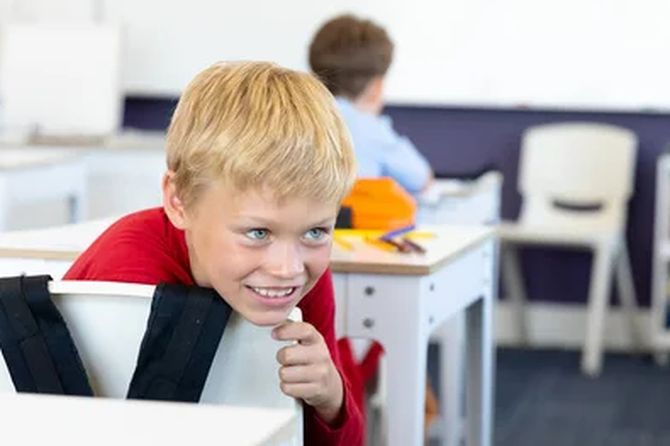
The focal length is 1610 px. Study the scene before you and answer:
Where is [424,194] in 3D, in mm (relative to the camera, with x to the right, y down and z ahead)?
(210, -67, 3749)

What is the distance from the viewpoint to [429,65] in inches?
241

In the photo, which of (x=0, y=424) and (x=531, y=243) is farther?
(x=531, y=243)

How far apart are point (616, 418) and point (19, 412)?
382 centimetres

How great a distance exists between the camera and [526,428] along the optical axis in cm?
471

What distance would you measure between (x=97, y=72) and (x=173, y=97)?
2.11 ft

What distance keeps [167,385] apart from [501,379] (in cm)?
403

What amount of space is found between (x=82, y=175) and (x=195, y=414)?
3570 mm

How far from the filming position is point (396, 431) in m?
2.43

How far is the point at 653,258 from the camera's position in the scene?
621 centimetres

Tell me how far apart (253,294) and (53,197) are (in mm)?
2944

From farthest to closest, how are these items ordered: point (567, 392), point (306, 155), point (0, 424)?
point (567, 392) → point (306, 155) → point (0, 424)

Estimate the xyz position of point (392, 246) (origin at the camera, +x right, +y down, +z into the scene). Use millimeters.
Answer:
(93, 38, 2589)

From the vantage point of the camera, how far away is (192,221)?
1729mm

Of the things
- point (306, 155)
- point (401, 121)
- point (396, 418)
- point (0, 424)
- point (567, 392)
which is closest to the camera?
point (0, 424)

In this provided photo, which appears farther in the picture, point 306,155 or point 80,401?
point 306,155

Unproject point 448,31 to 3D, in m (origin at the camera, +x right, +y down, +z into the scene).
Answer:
(0.43, -0.73, 6.08)

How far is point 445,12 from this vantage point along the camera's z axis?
6084mm

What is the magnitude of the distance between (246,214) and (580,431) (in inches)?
125

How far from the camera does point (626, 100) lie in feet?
19.6

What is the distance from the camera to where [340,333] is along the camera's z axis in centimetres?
247

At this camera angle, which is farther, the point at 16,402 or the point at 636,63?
the point at 636,63

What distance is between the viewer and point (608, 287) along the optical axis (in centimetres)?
589
